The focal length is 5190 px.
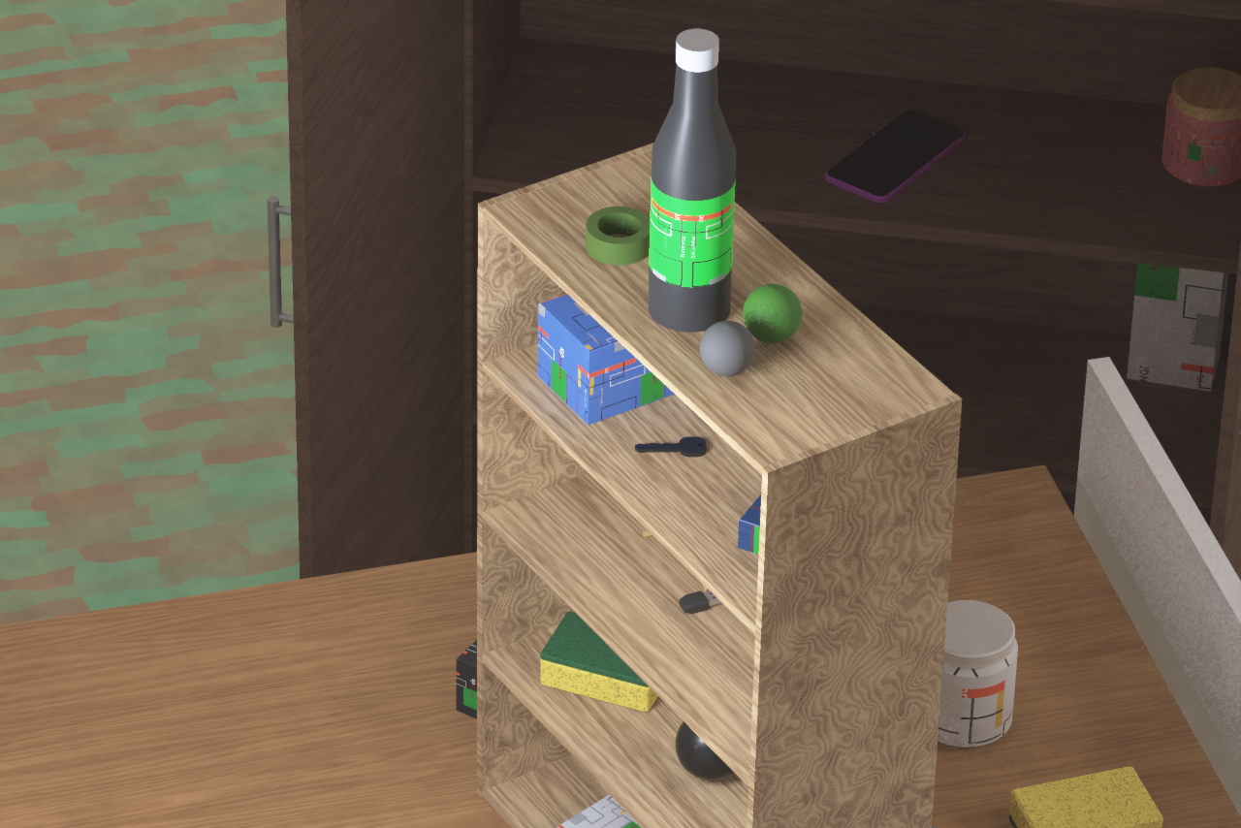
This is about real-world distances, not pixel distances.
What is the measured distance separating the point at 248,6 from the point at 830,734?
2.99 m

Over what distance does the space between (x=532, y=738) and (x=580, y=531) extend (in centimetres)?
26.0

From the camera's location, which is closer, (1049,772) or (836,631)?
(836,631)

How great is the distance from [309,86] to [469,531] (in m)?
0.90

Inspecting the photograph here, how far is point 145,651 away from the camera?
14.321ft

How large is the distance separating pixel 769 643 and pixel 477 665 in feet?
1.59

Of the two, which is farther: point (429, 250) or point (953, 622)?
point (429, 250)

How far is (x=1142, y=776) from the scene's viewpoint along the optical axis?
4259 mm

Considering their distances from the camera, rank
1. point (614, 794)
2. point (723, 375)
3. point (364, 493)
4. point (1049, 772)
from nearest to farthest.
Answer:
point (723, 375)
point (614, 794)
point (1049, 772)
point (364, 493)

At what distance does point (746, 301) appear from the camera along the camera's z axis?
373.3 cm

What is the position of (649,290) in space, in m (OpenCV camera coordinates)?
(0.021, -0.090, 3.760)

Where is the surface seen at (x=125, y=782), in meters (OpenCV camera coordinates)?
(-0.403, 0.301, 4.229)

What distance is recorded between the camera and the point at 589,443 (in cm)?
388.1

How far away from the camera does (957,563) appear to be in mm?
4480

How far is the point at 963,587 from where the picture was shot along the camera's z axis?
175.36 inches

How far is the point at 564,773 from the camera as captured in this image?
4238 millimetres

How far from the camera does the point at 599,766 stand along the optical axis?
4.03 m
